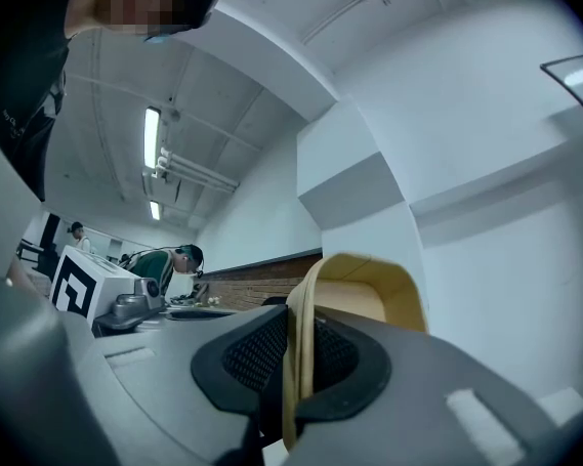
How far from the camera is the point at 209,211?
362.8 cm

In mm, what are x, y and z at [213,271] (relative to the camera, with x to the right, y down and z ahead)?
(-1298, 653, 2391)

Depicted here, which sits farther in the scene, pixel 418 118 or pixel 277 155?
pixel 277 155

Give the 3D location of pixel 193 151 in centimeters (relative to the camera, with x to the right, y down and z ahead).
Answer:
(-160.6, -132.6, 209.4)

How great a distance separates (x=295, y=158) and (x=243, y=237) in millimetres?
985

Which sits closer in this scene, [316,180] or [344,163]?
[344,163]

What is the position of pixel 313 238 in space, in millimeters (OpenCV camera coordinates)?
(121, 29, 862)

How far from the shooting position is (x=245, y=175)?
2.318m

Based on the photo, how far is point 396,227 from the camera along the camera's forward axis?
491mm

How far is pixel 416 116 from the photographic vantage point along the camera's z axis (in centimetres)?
49.9

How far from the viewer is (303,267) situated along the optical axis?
103.6 cm

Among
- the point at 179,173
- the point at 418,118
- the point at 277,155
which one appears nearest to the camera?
the point at 418,118

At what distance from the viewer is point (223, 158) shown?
226.7 centimetres

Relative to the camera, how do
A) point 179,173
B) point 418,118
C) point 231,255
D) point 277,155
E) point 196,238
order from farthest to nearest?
point 196,238
point 179,173
point 231,255
point 277,155
point 418,118

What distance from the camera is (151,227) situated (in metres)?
3.805

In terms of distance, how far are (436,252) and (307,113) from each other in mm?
982

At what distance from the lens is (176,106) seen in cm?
138.8

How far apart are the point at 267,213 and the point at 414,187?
111.4cm

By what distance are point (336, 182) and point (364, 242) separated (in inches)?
10.20

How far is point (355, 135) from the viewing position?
1.764 feet

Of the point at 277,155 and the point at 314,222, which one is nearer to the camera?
the point at 314,222

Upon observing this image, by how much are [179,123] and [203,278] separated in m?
3.395

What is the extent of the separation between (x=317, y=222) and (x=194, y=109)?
2272mm
